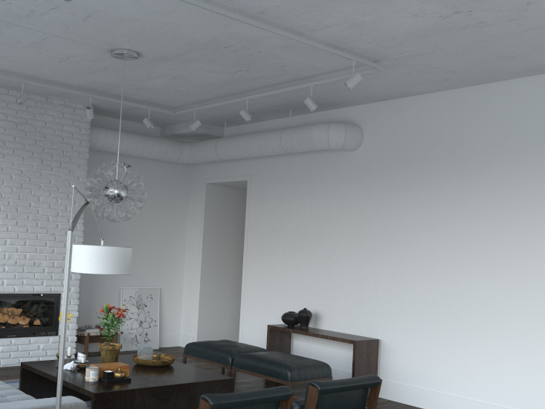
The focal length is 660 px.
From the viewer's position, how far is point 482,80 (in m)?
6.39

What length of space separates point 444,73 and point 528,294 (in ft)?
7.06

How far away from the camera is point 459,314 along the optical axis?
6473mm

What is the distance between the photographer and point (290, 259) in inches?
325

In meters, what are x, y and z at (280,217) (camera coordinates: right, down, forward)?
(0.10, 0.17, 8.44)

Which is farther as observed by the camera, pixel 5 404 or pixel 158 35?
pixel 158 35

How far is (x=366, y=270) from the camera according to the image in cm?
736

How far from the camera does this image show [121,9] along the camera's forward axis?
4.87 meters

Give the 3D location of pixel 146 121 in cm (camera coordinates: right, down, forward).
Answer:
(-153, -101, 798)

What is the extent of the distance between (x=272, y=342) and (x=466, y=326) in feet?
7.86

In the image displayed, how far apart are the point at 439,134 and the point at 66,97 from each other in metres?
4.40

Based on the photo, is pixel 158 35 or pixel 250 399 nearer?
pixel 250 399

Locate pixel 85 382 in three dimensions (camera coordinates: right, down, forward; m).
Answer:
(-1.45, 1.37, 5.01)

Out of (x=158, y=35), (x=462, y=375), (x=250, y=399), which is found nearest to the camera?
(x=250, y=399)

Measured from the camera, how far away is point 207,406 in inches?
138

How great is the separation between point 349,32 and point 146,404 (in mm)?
3265

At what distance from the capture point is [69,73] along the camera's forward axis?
268 inches

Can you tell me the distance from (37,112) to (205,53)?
2915 mm

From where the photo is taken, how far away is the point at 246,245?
350 inches

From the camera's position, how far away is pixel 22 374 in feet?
18.5

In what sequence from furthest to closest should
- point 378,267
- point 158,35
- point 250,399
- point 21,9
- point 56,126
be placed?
point 56,126 → point 378,267 → point 158,35 → point 21,9 → point 250,399

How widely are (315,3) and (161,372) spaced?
325 centimetres

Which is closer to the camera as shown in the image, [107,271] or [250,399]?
[250,399]
